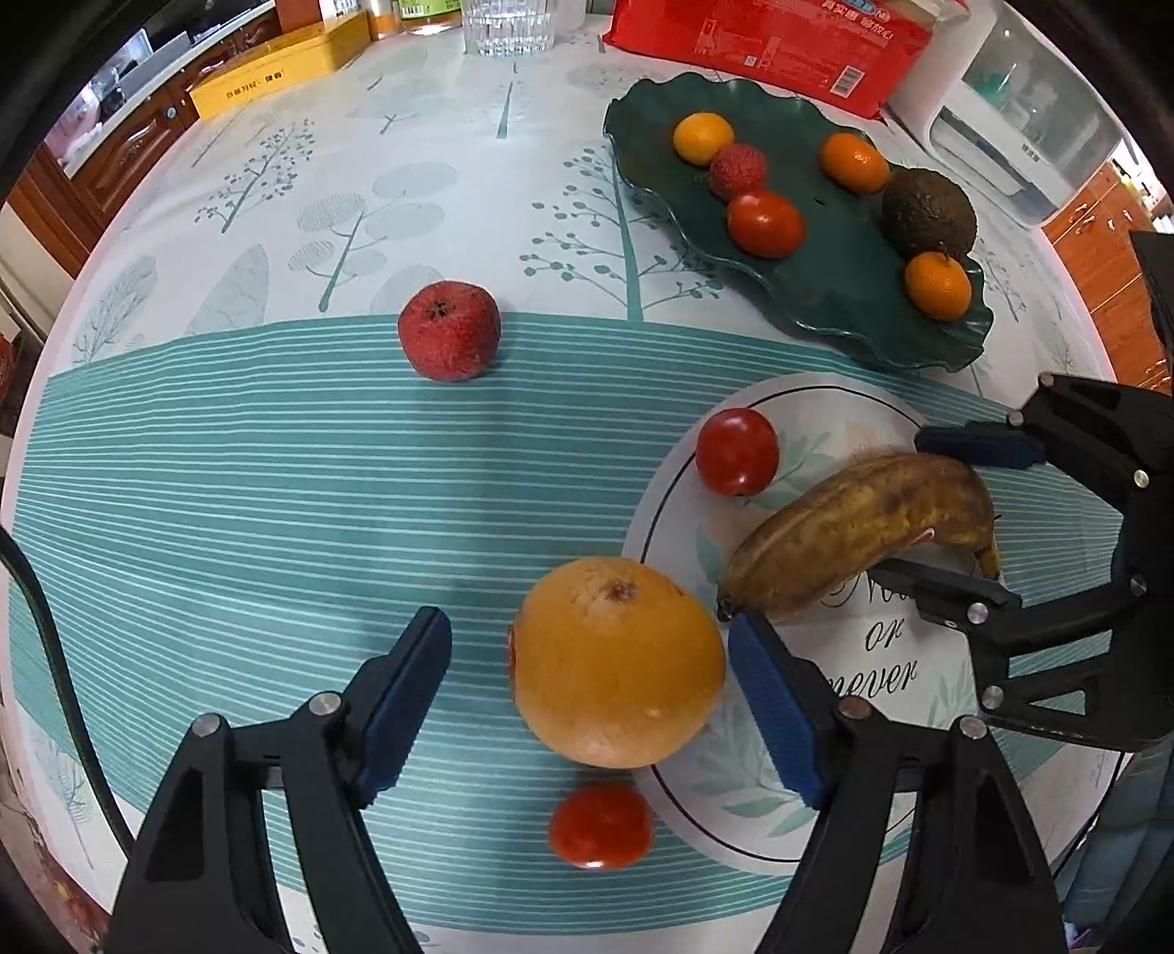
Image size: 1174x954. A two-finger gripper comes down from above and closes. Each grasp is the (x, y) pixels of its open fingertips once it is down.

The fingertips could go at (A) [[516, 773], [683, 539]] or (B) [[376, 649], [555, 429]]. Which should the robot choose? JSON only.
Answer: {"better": "A", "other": "misses"}

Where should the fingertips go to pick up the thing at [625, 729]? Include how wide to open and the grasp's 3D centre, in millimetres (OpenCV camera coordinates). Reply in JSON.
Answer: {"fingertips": [[522, 763], [683, 556]], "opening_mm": 72, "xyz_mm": [6, 43, 113]}

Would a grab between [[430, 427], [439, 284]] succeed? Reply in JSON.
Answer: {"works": true}

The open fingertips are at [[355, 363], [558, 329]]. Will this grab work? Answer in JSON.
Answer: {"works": true}

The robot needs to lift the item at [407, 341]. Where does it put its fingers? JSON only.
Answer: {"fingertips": [[379, 373], [531, 323]]}

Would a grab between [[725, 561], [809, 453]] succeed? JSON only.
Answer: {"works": false, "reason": "slips"}

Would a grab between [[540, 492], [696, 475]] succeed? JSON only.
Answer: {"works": false, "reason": "finger_hits_object"}

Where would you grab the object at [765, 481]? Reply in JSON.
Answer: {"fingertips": [[681, 522], [765, 412]]}

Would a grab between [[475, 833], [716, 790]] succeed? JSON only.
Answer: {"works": true}

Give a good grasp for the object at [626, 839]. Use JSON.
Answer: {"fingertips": [[512, 831], [680, 790]]}

